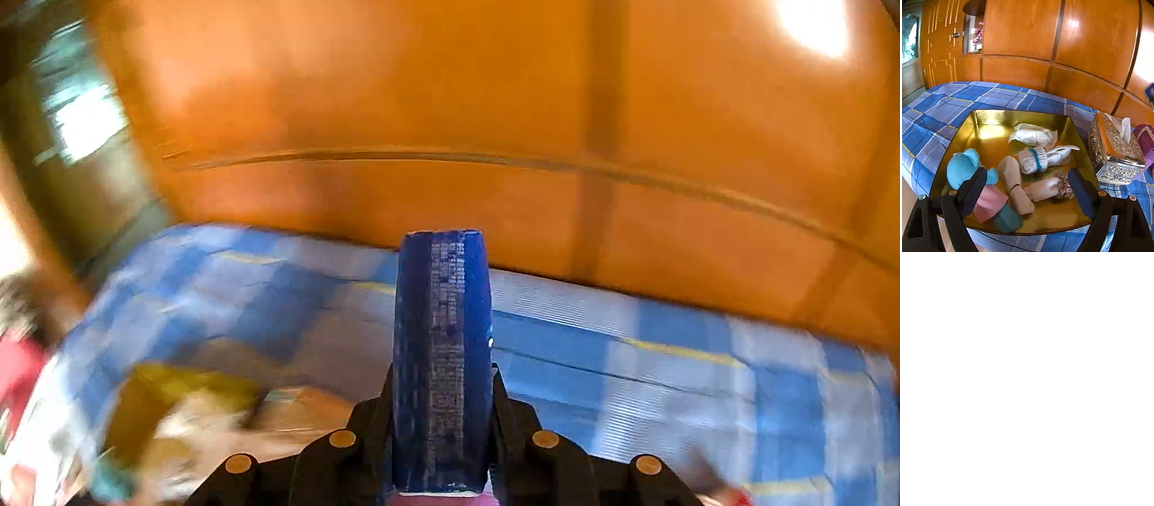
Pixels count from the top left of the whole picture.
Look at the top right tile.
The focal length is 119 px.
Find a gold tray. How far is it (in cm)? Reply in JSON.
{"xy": [981, 120], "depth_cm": 32.5}
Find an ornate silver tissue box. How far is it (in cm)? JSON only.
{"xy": [1115, 152], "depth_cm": 17.0}
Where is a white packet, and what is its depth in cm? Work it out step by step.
Pixel: (1034, 135)
Edge pixels: (1013, 132), (1056, 139)
Size in the image = sqrt((1056 - 1013)^2 + (139 - 132)^2) = 44 px
Physical size ≈ 10.5 cm
Depth = focal length * physical size / size in the image = 119 * 10.5 / 44 = 28.4 cm
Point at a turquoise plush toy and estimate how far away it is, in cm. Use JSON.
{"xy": [964, 165], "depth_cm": 15.2}
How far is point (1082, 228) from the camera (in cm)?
15.0
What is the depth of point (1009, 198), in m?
0.167
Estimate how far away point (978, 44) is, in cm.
61.6
